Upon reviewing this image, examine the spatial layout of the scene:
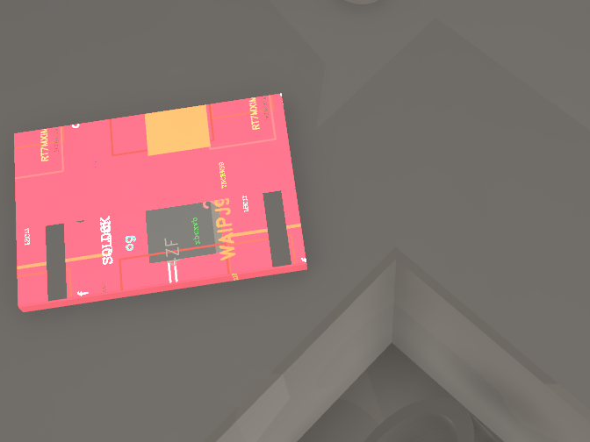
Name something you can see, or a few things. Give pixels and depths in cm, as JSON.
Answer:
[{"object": "book", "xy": [154, 203], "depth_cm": 79.0}]

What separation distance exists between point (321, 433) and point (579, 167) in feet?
0.947

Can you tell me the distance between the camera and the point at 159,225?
0.782 meters

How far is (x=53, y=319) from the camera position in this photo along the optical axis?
771 mm

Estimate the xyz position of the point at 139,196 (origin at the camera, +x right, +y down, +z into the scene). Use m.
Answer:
(-0.121, -0.019, 0.793)

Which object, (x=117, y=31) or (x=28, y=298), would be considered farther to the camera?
(x=117, y=31)

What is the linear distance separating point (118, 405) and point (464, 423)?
0.269 m

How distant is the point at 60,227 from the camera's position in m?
0.787

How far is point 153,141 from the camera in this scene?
2.664 ft

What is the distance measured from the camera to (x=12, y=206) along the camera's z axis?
812 millimetres

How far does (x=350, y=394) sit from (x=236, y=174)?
0.634 feet

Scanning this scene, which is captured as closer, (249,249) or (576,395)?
(576,395)

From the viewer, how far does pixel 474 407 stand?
0.700 metres

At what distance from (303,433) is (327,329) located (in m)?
0.167

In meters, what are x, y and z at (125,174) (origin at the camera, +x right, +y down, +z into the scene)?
(-0.133, -0.036, 0.802)

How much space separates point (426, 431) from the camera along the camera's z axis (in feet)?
2.114

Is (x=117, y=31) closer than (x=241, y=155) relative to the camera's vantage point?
No

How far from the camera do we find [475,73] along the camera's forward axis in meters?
0.831
